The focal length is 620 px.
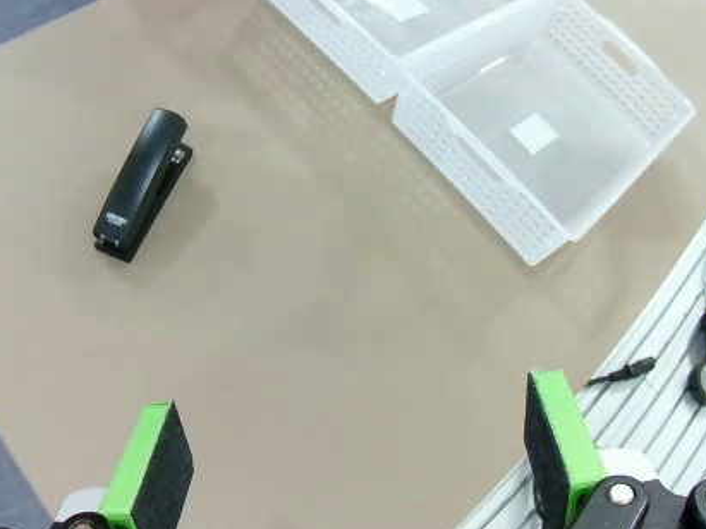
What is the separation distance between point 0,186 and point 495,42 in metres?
0.510

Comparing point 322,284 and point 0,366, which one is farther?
point 322,284

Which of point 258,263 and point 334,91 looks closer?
point 258,263

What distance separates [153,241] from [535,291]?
1.084 ft

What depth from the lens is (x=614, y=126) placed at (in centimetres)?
66.6

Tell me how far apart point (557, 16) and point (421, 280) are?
389 mm

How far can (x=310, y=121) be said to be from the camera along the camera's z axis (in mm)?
568

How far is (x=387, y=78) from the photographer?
556mm

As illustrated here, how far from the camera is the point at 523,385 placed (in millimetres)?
501

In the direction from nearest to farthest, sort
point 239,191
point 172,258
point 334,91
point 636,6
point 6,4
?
point 172,258
point 239,191
point 334,91
point 636,6
point 6,4

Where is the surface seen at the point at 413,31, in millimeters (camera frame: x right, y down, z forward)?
(70, -256, 655)

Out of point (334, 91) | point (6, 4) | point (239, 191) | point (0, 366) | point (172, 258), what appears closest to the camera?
point (0, 366)

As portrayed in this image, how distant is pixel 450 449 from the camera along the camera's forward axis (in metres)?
0.462

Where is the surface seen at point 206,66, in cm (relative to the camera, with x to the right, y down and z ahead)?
(-13.9, -19.2, 57.0)

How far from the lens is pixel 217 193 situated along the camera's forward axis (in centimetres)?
51.1

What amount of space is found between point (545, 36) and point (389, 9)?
0.196m

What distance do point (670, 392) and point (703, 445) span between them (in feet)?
0.275

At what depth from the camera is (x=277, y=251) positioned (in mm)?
501

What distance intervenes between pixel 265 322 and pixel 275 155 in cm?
15.7

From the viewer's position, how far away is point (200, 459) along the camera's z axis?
415mm

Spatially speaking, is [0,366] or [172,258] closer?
[0,366]

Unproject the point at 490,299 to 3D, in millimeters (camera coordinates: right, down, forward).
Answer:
(118, 31, 528)

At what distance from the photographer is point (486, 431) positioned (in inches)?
18.70
